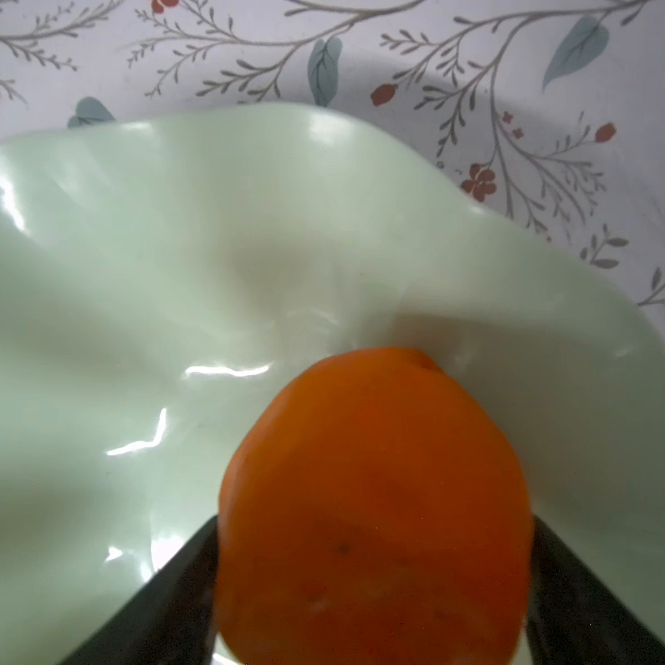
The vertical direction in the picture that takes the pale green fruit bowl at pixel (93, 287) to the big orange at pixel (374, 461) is down.
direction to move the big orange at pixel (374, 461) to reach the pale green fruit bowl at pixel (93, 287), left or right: left
